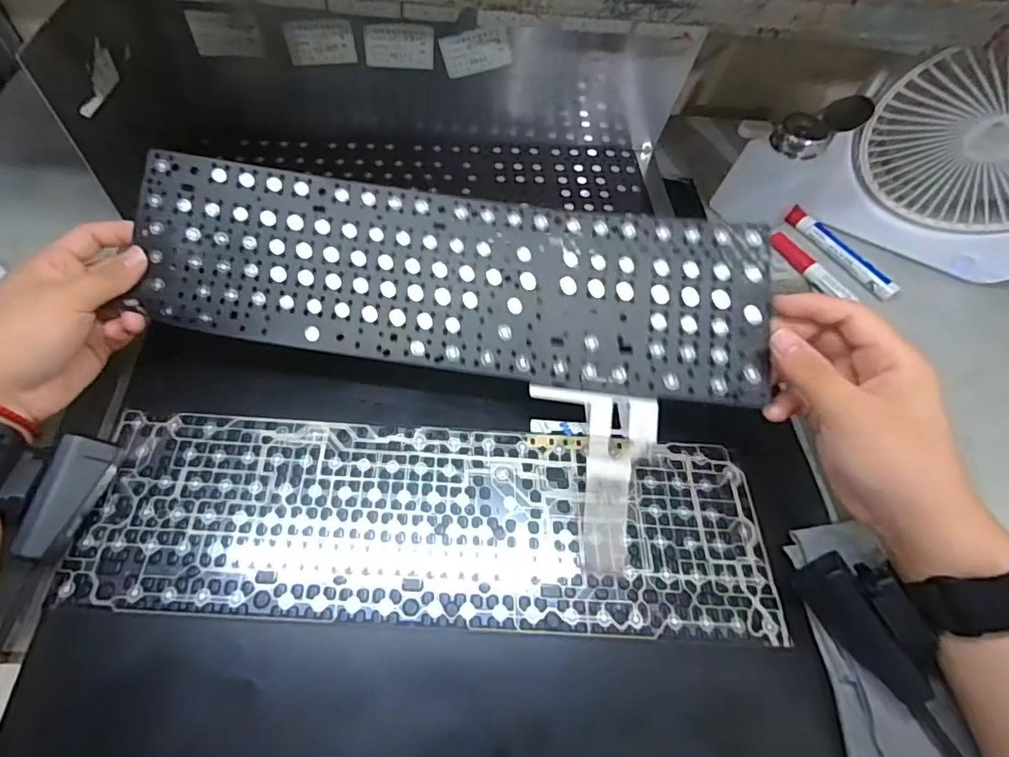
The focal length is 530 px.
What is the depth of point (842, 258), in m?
0.472
